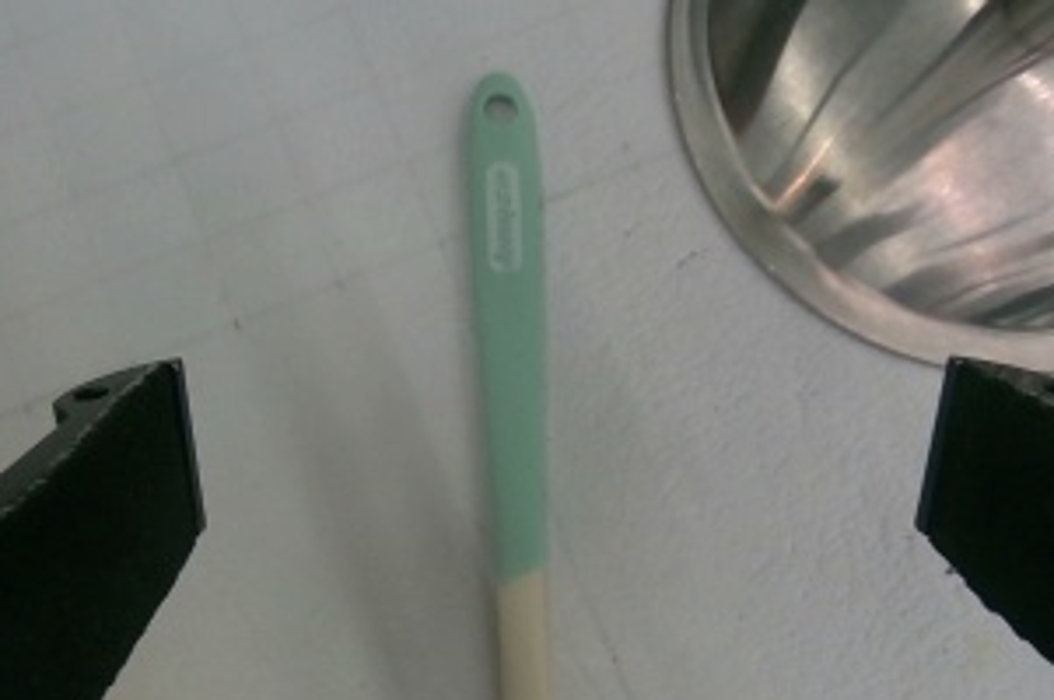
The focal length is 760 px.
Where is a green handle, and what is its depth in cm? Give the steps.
Position in the image: (505, 180)
Endpoints: (500, 74), (520, 575)
Size in the image = √((520 − 500)² + (575 − 74)²) = 501 px
Actual size ≈ 10.9 cm
Depth = focal length × actual size / size in the image = 760 × 10.9 / 501 = 16.5 cm
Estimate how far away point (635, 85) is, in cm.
17.4
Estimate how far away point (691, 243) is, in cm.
17.0
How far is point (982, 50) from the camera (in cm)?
16.8
